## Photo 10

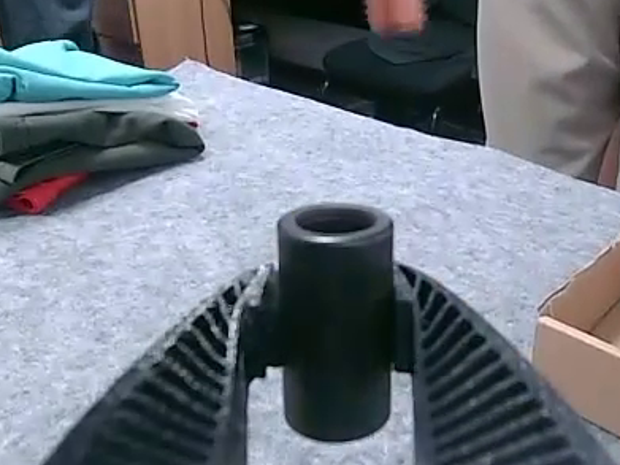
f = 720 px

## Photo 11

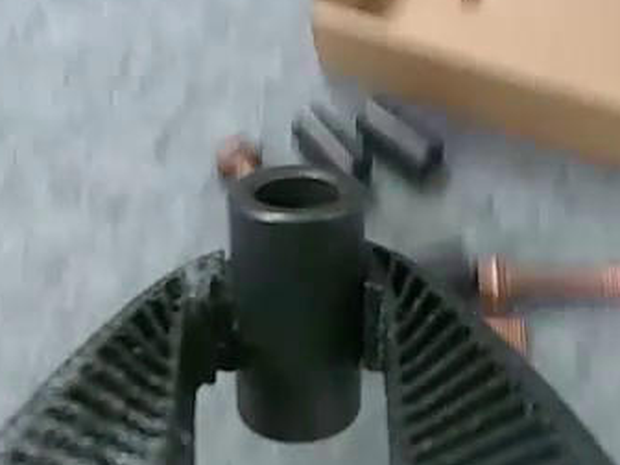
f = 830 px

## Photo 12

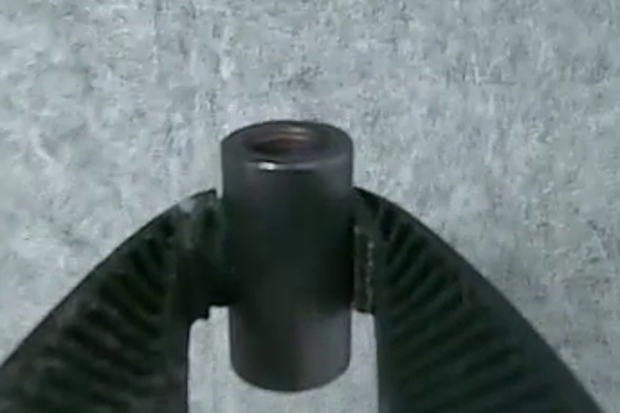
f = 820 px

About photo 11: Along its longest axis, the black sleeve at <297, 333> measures 0.042 m.
